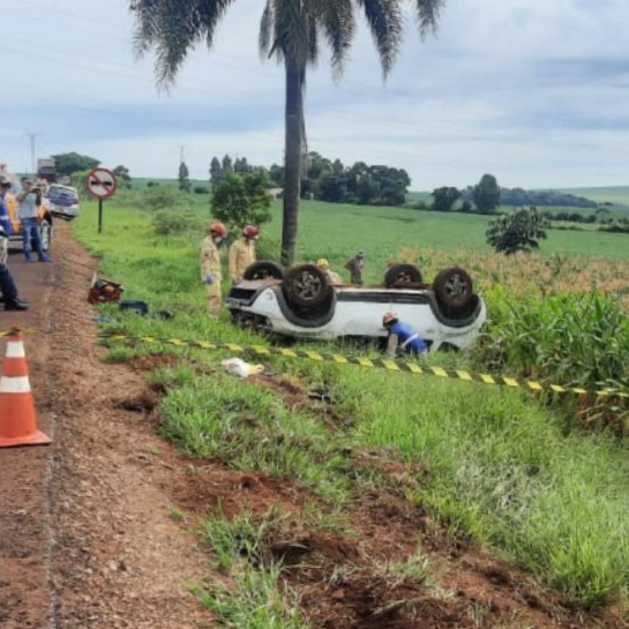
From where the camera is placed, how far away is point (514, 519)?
580 cm

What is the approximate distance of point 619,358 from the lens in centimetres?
929

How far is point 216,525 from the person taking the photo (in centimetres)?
441

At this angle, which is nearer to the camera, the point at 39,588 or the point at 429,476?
the point at 39,588

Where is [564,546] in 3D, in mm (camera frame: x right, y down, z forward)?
(1494, 1384, 5177)

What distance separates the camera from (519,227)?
43.5 m

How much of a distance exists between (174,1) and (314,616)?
15983 millimetres

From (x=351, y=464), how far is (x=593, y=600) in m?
1.83

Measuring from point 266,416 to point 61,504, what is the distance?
2320 millimetres

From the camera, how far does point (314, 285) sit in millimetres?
10510

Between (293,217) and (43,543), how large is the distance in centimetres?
1559

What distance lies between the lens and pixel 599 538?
5277 millimetres

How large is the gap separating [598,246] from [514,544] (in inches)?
1858

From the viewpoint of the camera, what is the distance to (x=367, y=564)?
4390mm

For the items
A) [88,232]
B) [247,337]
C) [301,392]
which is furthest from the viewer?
[88,232]

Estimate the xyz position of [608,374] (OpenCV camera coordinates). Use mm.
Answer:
(3160, 645, 9331)

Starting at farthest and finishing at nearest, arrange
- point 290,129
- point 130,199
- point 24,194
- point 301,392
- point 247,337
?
point 130,199
point 290,129
point 24,194
point 247,337
point 301,392

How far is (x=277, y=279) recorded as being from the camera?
1166 cm

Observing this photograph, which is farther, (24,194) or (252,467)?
(24,194)

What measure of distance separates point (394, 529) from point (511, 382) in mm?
3092

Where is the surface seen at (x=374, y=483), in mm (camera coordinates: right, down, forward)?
(397, 1116, 5732)

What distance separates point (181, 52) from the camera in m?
18.0

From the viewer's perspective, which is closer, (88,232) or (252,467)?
(252,467)
